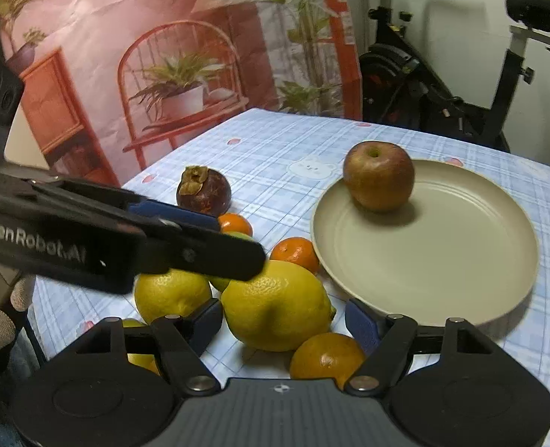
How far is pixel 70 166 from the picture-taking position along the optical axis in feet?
2.403

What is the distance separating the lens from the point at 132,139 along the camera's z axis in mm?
809

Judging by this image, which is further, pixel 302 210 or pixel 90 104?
pixel 90 104

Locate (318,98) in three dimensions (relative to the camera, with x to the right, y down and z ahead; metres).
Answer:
(0.170, -0.497, 1.019)

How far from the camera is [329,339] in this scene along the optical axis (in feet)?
0.441

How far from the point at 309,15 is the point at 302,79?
270 millimetres

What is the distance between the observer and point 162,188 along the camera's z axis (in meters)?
0.389

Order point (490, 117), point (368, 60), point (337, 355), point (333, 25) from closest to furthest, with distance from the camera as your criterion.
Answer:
point (337, 355)
point (490, 117)
point (333, 25)
point (368, 60)

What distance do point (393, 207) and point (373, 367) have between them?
0.608ft

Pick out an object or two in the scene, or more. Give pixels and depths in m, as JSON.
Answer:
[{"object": "orange", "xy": [326, 355], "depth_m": 0.125}]

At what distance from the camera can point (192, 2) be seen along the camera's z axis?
64.5 cm

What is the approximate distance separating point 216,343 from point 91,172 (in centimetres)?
87.5

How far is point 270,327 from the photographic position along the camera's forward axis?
0.132m

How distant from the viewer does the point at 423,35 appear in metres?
0.963

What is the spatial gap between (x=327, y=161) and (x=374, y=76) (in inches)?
38.79

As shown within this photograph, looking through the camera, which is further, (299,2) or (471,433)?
(299,2)

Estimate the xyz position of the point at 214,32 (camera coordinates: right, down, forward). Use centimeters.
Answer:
(-19.8, -62.3, 74.1)

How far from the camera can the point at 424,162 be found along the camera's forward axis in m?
0.253
